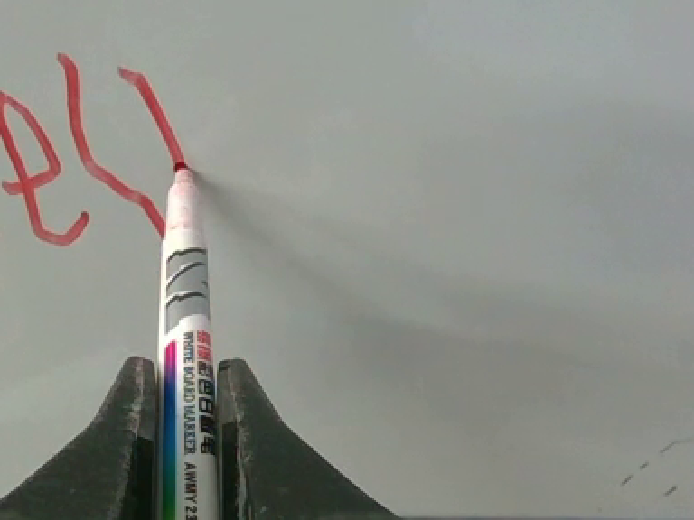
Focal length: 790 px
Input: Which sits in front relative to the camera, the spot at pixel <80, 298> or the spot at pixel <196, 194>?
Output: The spot at pixel <196, 194> sits closer.
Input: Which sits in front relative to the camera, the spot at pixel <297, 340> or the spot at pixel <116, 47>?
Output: The spot at pixel <116, 47> sits closer.
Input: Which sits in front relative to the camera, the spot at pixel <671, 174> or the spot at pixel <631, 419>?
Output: The spot at pixel <671, 174> sits closer.
